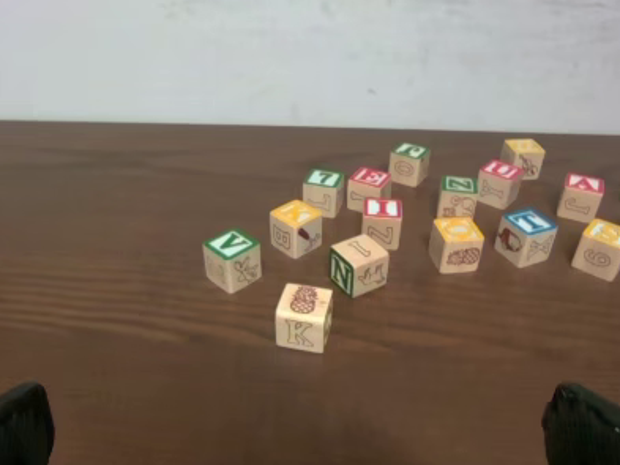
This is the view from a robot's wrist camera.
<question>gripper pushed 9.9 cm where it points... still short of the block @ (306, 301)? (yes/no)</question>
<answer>Yes.</answer>
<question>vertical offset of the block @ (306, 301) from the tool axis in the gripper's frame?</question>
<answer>Down: 10.5 cm.</answer>
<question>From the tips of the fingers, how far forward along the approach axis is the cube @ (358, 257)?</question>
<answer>Around 23.7 cm.</answer>
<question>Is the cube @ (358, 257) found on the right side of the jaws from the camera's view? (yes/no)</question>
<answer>Yes.</answer>
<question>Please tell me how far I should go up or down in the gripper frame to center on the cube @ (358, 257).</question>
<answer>Down: 9.8 cm.</answer>
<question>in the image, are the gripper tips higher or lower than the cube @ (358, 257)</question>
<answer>Lower.</answer>
